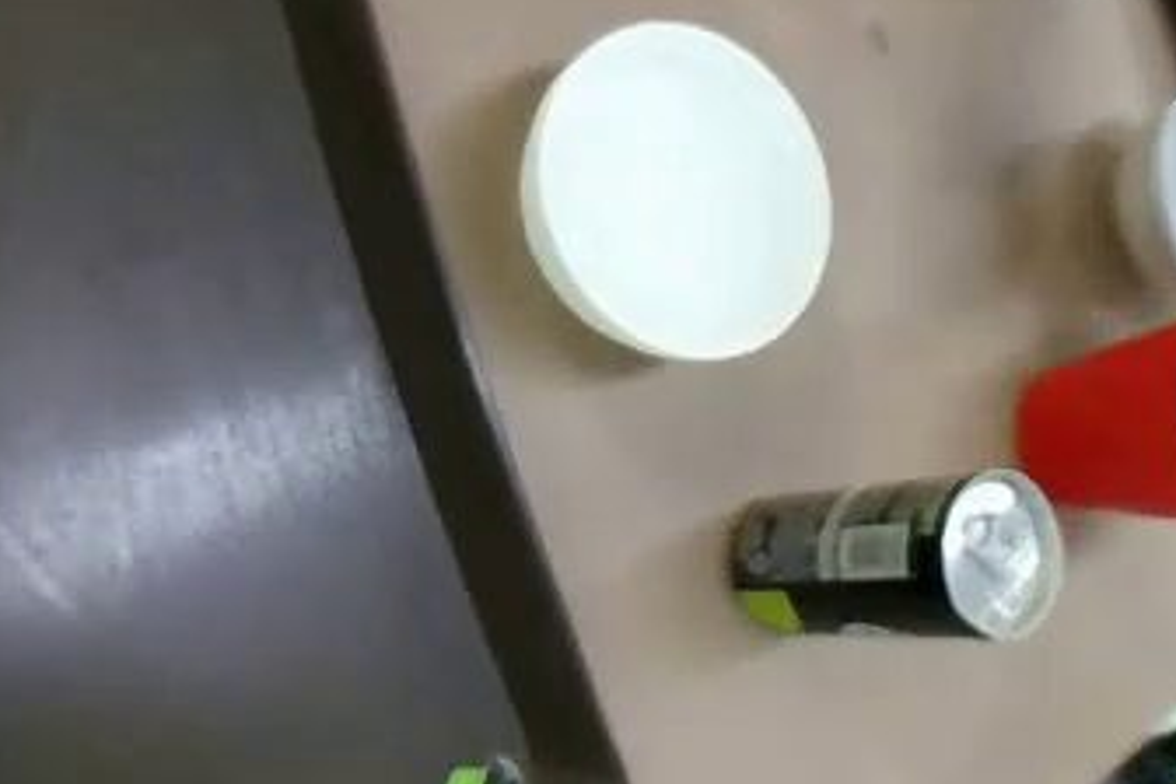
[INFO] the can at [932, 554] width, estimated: 1.9 in
